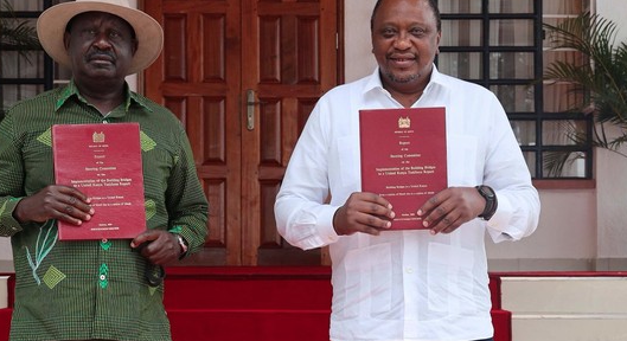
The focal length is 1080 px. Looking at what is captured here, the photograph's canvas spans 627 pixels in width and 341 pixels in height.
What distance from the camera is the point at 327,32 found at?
7.05 meters

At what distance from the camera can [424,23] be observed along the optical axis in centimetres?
234

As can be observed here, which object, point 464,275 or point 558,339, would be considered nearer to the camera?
point 464,275

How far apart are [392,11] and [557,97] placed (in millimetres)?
4946

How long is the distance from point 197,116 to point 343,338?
4.82 metres

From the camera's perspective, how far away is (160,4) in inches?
274

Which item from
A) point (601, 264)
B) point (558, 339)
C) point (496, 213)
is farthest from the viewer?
point (601, 264)

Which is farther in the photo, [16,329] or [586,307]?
[586,307]

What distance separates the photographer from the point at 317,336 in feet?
15.9

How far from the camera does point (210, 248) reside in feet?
22.8

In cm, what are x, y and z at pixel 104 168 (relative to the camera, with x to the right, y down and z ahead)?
(-47, 0, 241)

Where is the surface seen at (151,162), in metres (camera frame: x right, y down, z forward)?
(-0.38, -0.02, 2.53)

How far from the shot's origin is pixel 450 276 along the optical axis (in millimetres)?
2283

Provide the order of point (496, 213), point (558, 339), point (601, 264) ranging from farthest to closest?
point (601, 264) > point (558, 339) > point (496, 213)

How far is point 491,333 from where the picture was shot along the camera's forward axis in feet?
7.54

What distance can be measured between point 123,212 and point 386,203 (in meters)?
0.61

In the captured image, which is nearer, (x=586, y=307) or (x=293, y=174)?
(x=293, y=174)

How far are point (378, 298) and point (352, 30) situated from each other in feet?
16.0

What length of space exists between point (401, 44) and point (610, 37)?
15.9 feet

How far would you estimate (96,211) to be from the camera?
2394 millimetres

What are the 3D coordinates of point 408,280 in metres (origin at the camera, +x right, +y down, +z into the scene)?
(0.20, 0.23, 2.27)

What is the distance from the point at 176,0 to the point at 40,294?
4.80 m

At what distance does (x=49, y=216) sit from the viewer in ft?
7.70
